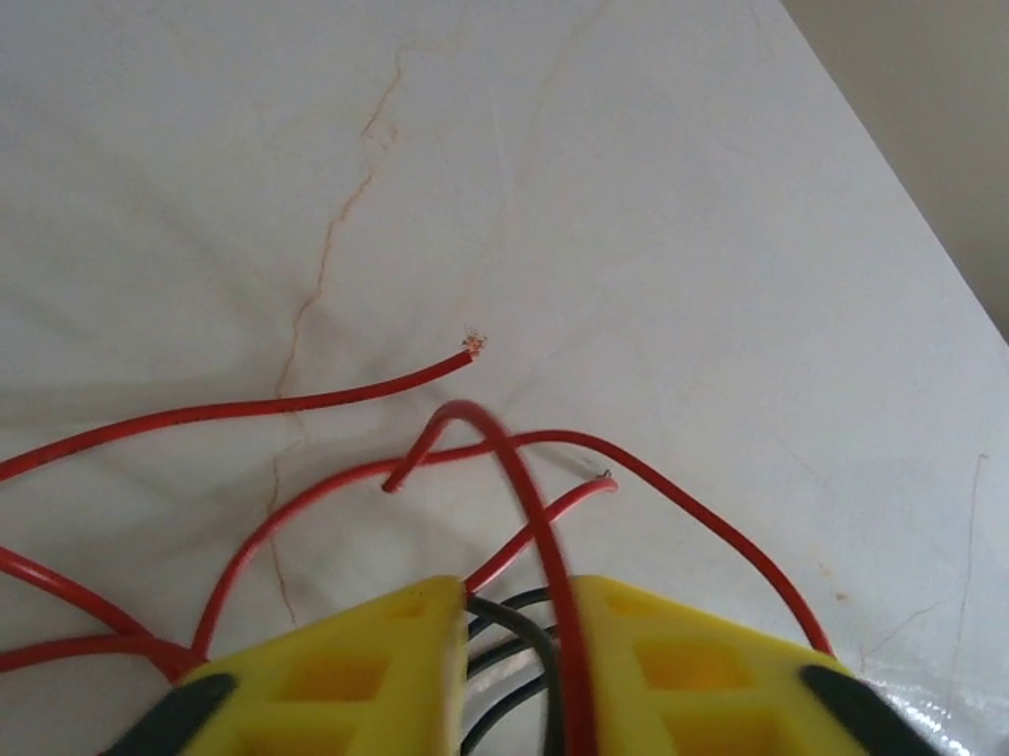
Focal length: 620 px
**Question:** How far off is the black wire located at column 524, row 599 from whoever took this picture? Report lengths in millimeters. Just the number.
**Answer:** 156

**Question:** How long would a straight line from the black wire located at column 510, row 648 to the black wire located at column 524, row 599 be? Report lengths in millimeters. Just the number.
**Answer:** 12

